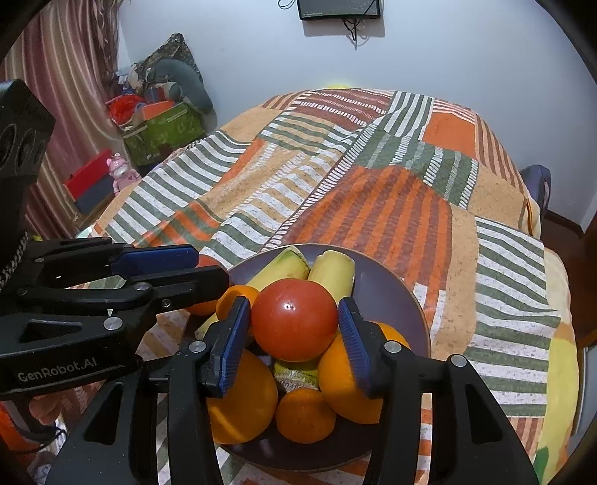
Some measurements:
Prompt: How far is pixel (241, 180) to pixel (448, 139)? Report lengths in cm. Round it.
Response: They're about 39 centimetres apart.

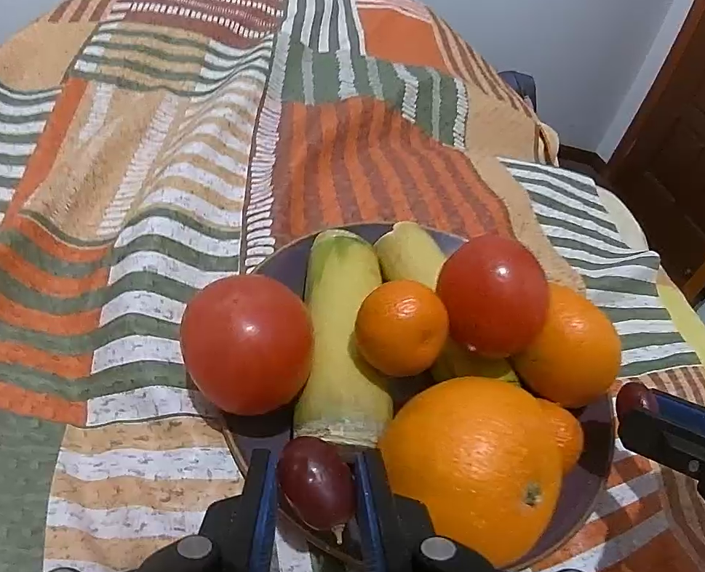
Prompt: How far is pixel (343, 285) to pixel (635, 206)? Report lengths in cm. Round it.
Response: They're about 216 centimetres apart.

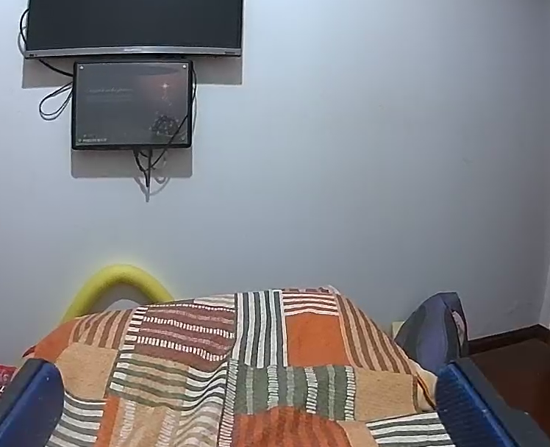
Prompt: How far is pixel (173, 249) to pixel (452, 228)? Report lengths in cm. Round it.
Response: They're about 117 centimetres apart.

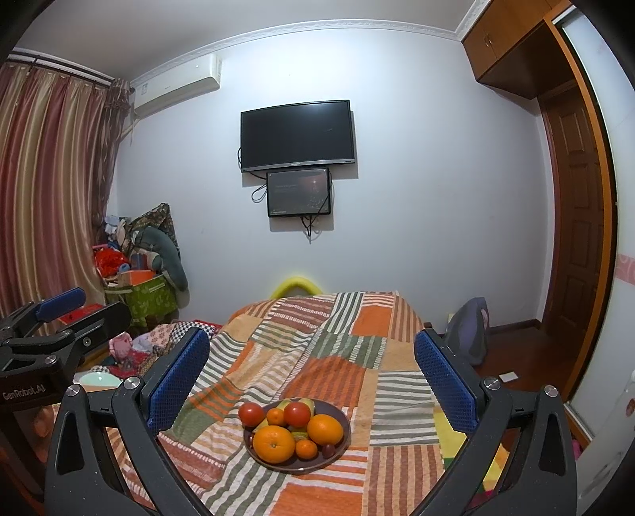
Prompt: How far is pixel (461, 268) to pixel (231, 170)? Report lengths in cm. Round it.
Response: They're about 171 centimetres apart.

